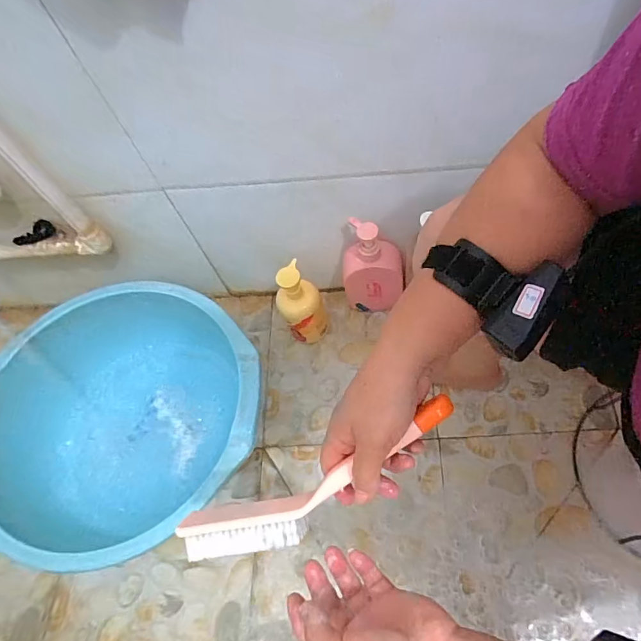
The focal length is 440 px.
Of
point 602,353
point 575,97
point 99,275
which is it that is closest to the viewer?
point 575,97

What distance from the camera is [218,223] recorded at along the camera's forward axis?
73.0 centimetres

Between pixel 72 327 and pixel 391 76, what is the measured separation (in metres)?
0.604

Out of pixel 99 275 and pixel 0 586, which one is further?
pixel 99 275

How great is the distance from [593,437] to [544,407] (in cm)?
8.7

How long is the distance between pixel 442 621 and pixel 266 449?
542 mm

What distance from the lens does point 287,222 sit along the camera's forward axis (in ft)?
2.351

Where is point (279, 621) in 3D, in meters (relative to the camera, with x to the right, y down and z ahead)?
(-0.055, 0.438, 0.639)

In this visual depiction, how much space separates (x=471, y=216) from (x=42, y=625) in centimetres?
83.2

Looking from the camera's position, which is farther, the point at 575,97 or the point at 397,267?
the point at 397,267

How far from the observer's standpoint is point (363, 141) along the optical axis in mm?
579

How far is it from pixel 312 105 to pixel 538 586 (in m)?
0.721

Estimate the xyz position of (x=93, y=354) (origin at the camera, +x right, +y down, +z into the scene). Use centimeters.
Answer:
(-37.0, 5.7, 77.3)

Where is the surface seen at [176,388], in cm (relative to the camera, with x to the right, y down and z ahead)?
(-24.5, 11.9, 79.8)

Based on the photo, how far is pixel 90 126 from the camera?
0.570 metres

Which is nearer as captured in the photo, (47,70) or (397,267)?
(47,70)

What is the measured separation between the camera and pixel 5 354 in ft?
2.291

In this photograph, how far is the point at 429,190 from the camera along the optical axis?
631 millimetres

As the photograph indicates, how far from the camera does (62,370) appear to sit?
0.747 meters

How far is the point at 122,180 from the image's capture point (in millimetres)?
650

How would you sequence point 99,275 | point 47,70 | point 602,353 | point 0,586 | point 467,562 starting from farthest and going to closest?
point 99,275, point 0,586, point 467,562, point 47,70, point 602,353

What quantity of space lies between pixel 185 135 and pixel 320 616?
54.9 cm

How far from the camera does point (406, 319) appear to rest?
309 mm
